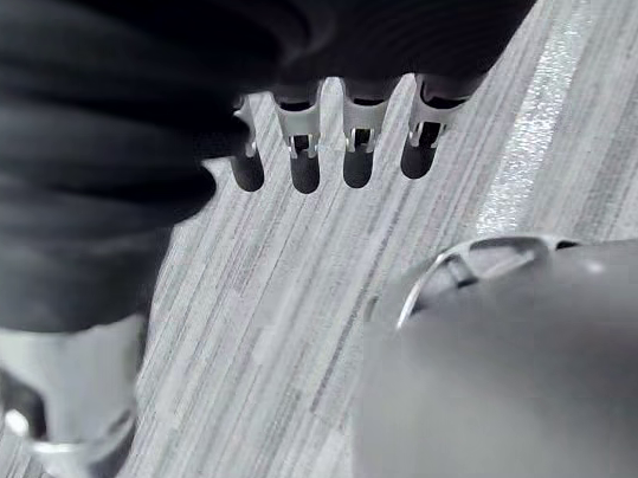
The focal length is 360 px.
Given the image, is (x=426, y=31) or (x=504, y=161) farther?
(x=504, y=161)

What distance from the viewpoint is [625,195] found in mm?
519

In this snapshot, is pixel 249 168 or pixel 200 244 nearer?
pixel 249 168

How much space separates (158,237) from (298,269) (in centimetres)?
61.9

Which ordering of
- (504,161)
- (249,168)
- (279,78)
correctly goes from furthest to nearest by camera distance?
(504,161) → (249,168) → (279,78)

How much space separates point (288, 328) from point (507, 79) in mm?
561

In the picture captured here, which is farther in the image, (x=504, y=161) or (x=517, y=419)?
(x=504, y=161)

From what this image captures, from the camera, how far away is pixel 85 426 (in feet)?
0.21

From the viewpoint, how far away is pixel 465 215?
1.914ft

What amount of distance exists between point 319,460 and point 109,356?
0.64 m

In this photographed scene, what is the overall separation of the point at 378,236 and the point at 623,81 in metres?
0.42

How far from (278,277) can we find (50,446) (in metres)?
0.63

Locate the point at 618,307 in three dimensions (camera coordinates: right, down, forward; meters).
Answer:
(0.144, 0.033, 0.179)

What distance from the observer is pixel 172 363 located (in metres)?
0.74

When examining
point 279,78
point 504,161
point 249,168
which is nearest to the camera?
point 279,78

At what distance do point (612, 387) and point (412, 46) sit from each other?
0.15 m

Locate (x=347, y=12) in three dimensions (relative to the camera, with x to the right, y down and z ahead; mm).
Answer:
(5, -39, 63)

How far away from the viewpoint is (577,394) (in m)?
0.15

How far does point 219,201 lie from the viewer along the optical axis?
769 millimetres

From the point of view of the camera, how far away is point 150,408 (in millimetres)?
738

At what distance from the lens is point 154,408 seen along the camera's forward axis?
0.73 metres

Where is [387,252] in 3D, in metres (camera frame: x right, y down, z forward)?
(0.117, 0.023, 0.620)

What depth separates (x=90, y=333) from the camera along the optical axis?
58 mm
